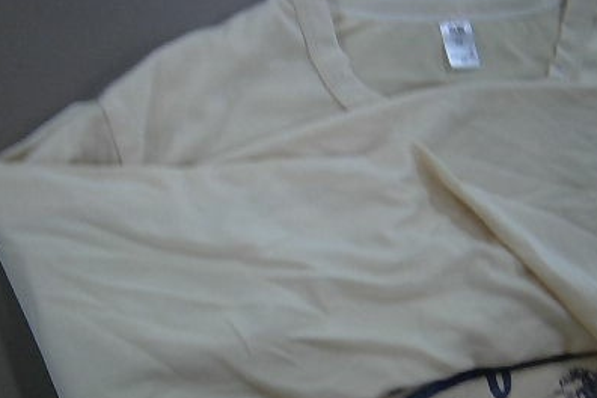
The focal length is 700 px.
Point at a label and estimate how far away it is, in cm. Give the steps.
Pixel: (457, 32)
Edges: (453, 21), (465, 68)
Size in the image = sqrt((465 - 453)^2 + (68 - 21)^2) = 49 px
Real size ≈ 2.7 cm
Depth = focal length * real size / size in the image = 700 * 2.7 / 49 = 38.6 cm
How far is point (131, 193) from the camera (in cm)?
31.0
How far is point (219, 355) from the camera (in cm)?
31.0
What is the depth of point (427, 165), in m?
0.365
